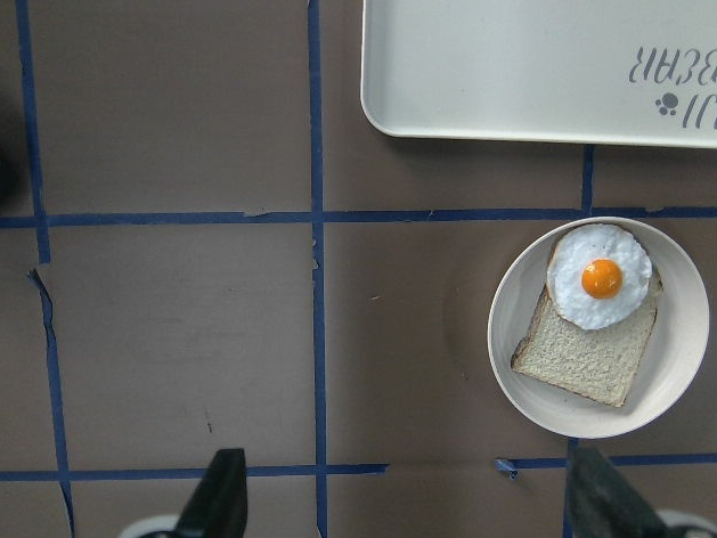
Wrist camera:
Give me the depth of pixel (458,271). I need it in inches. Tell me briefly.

Along the camera's viewing axis, pixel (458,271) is 18.7 in out.

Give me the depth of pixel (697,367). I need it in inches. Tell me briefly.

Along the camera's viewing axis, pixel (697,367) is 18.3 in out.

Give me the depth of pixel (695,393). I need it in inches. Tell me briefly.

Along the camera's viewing axis, pixel (695,393) is 19.6 in out.

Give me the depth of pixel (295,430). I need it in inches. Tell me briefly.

Along the camera's viewing axis, pixel (295,430) is 19.4 in out.

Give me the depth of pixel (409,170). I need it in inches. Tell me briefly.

Along the camera's viewing axis, pixel (409,170) is 18.2 in out.

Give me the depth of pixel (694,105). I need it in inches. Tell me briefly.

Along the camera's viewing axis, pixel (694,105) is 18.1 in out.

